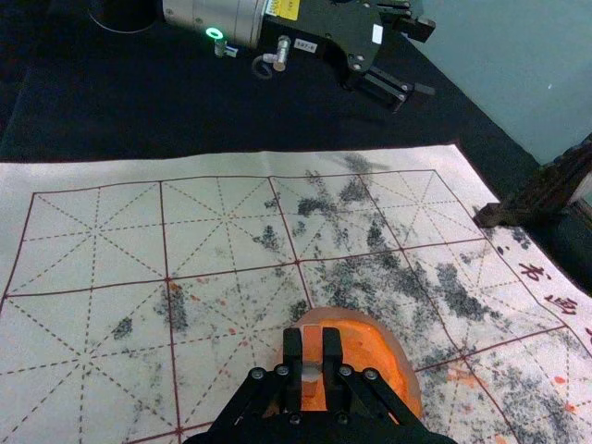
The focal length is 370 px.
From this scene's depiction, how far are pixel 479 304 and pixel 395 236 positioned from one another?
8.9 cm

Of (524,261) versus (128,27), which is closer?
(128,27)

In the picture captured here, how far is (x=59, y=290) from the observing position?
0.791ft

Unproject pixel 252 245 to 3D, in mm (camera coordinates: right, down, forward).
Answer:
(-34, 19, 295)

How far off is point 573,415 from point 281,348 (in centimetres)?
20.2

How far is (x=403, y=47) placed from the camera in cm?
64.1

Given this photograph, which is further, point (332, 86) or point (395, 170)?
point (332, 86)

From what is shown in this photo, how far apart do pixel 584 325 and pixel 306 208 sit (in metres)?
0.246

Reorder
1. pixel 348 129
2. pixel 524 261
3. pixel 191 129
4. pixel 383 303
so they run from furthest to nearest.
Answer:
1. pixel 348 129
2. pixel 191 129
3. pixel 524 261
4. pixel 383 303

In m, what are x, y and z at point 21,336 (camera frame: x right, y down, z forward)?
(-0.165, 0.069, 0.218)

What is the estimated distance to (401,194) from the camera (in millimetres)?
374

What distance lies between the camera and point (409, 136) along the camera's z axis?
1.480 ft

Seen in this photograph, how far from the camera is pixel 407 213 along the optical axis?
0.357 metres

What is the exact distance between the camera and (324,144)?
0.406 meters

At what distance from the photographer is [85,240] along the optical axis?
0.887ft

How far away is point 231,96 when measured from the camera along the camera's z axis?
17.04 inches

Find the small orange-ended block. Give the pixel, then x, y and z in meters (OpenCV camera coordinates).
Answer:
(312, 344), at (0.008, 0.051, 0.151)

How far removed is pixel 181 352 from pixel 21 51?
417mm
